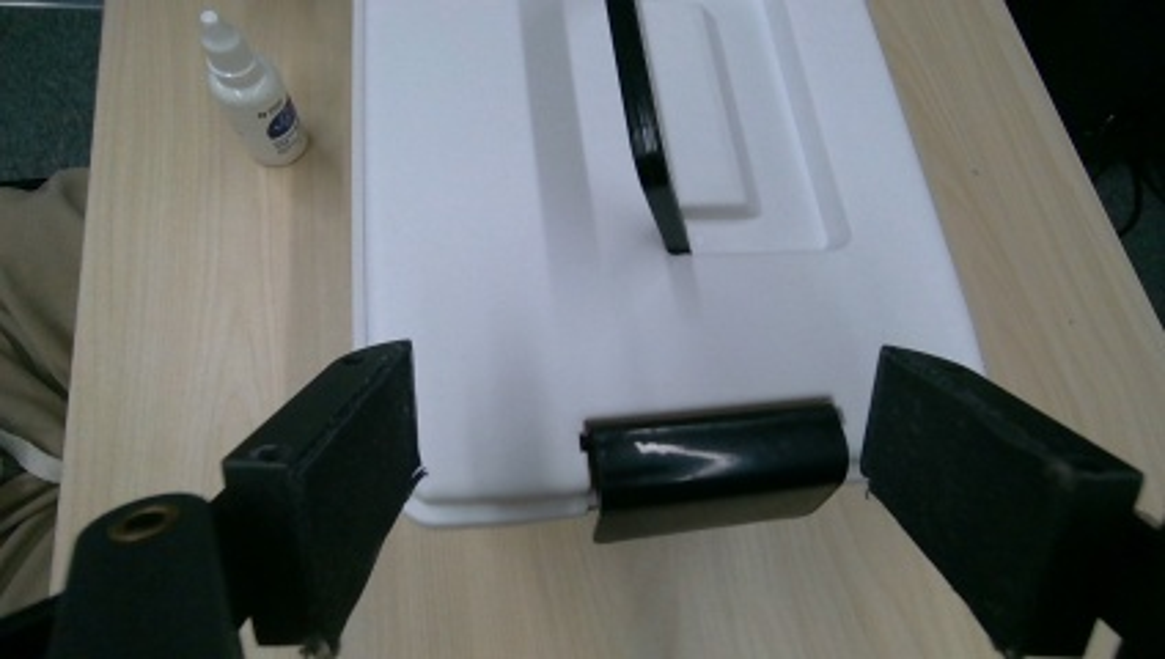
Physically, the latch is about 6.7 centimeters in length.
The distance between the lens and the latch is 14.9 centimeters.
